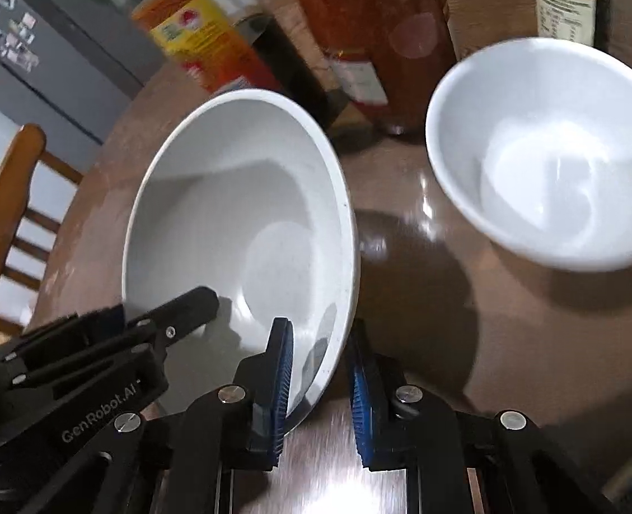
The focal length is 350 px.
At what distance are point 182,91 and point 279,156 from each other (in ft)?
1.041

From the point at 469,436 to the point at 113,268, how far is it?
0.311 meters

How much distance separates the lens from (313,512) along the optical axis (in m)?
0.131

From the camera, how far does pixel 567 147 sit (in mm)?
133

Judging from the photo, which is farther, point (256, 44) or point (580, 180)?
point (256, 44)

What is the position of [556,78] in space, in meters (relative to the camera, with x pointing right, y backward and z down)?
(0.117, -0.120, -0.084)

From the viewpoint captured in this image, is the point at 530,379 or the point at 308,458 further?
the point at 308,458

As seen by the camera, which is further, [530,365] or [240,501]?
[240,501]

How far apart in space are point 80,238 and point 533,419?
0.456m

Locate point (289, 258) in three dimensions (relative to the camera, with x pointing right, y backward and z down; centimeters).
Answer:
(-1.3, -16.2, 0.1)

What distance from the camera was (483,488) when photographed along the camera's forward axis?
0.205 ft

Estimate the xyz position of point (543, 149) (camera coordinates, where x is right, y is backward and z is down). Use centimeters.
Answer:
(11.5, -14.1, -5.3)

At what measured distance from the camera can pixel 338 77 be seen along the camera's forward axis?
6.26 inches

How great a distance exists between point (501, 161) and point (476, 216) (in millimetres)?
68

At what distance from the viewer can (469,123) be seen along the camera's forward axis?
0.451 feet

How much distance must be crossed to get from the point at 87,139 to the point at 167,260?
4.770 feet

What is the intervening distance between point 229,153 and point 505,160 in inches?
5.33

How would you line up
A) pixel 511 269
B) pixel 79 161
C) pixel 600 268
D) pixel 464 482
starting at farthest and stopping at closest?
pixel 79 161
pixel 511 269
pixel 600 268
pixel 464 482

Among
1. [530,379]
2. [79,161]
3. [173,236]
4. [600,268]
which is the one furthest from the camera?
[79,161]

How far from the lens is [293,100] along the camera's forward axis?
0.624ft

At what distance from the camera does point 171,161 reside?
0.157 meters

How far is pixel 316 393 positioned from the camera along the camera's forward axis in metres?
0.092

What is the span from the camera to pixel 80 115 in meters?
1.035
